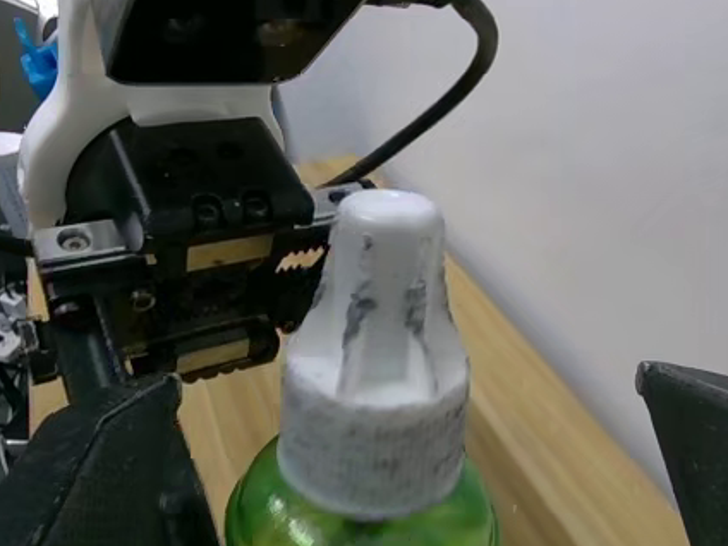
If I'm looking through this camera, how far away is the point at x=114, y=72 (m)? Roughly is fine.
0.13 m

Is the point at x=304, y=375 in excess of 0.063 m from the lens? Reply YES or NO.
YES

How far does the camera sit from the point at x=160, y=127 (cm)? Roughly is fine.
15 cm

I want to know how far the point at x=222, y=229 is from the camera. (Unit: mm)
140 mm

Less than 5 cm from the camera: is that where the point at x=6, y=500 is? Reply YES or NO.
NO

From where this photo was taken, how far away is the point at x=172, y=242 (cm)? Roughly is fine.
14 cm

